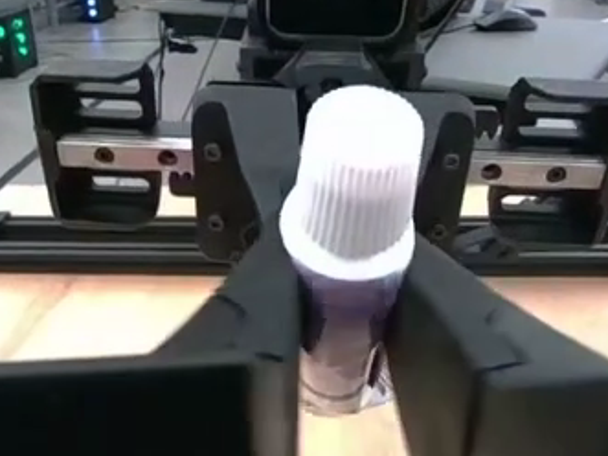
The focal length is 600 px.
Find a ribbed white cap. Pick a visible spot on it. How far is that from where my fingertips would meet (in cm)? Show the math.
Where the fingertips would meet: at (343, 244), depth ≈ 11.0 cm
Ribbed white cap: at (349, 199), depth ≈ 7.8 cm
Forward = object depth − fingertip depth = 7.8 − 11.0 = -3.2 cm
Right of the fingertips ≈ -0.2 cm
Down from the fingertips ≈ -1.1 cm
Straight-line distance = √(forward² + right² + down²) = √((-3.2)² + (-0.2)² + (-1.1)²) = 3.4 cm
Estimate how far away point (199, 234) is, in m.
0.18
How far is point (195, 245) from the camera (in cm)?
52.9
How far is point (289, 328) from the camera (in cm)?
6.8
